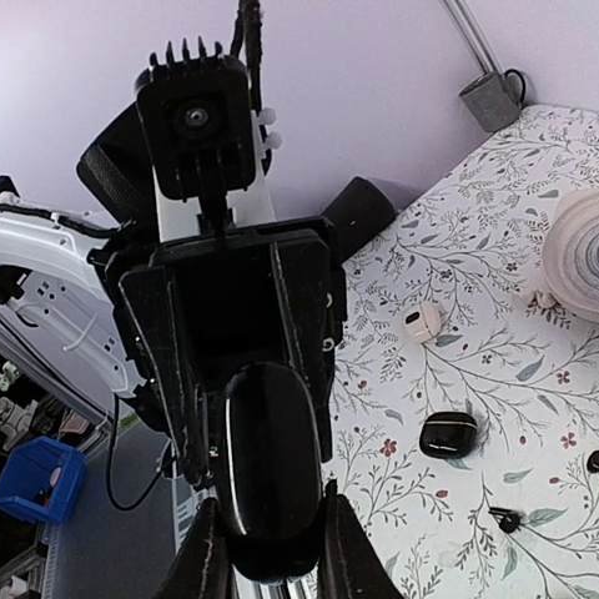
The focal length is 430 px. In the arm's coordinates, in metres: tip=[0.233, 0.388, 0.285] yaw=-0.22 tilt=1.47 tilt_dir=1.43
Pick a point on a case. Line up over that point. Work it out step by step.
Case: at (271, 474)
Going straight down, the gripper lands: below the picture
Gap right in the picture: about 0.013 m
Gap up in the picture: about -0.003 m
Picture right, in the arm's axes = (cos(yaw), sin(yaw)) = (cos(-0.22), sin(-0.22)) = (0.976, -0.218)
Picture up, in the arm's axes = (-sin(yaw), cos(yaw)) = (0.218, 0.976)
Move = gap right * picture right + gap up * picture up = 0.013 * (0.976, -0.218) + (-0.003) * (0.218, 0.976) = (0.012, -0.006) m
New position = tip + move = (0.233, 0.388) + (0.012, -0.006) = (0.245, 0.382) m
Length of the move = sqrt(0.012^2 + (-0.006)^2) = 0.013 m
Lined up to begin with (within 0.02 m)? 0.013 < 0.02, so yes
